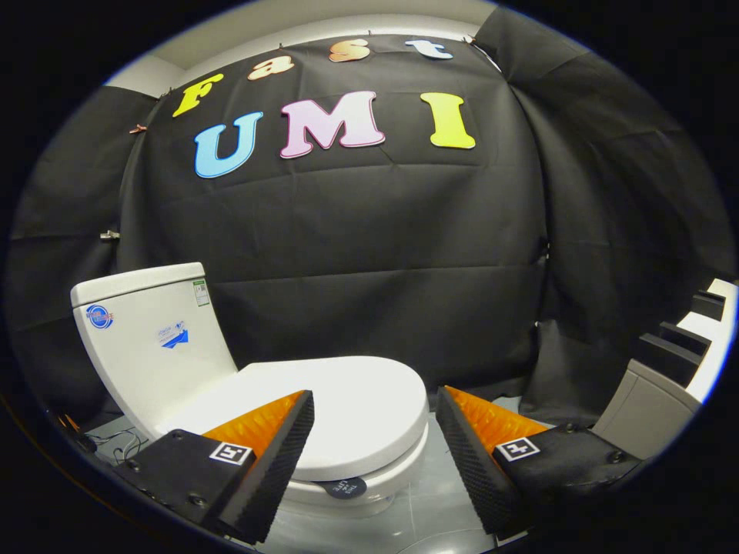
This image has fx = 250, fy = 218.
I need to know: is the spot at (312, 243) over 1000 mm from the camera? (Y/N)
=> N
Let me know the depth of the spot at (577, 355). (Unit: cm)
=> Roughly 59.5 cm.
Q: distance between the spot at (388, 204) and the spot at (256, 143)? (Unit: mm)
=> Just about 566 mm.
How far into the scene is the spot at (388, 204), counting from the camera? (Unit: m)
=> It's about 0.745 m away.
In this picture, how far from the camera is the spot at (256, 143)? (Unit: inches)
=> Roughly 28.1 in from the viewpoint.
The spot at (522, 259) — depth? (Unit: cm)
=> The camera is 75.4 cm from the spot at (522, 259).
